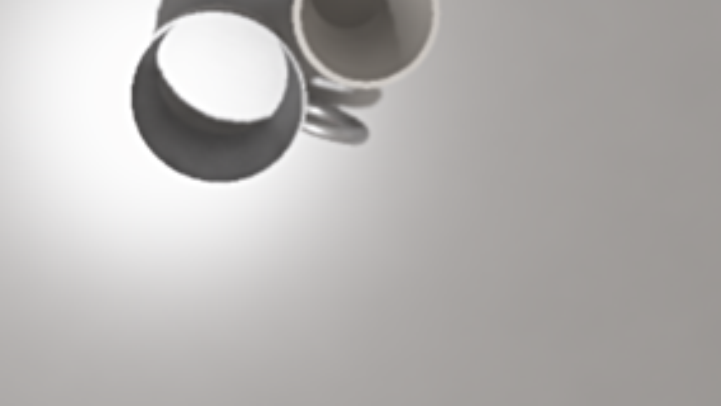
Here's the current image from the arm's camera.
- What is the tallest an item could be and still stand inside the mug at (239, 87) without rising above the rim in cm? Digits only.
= 7.1
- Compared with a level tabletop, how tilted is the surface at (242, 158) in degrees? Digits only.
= 86
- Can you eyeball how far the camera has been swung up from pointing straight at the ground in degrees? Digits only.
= 21
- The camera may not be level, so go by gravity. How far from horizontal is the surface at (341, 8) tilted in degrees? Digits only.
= 1
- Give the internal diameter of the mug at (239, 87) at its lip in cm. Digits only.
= 8.6
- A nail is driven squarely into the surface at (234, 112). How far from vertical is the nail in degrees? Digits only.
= 0
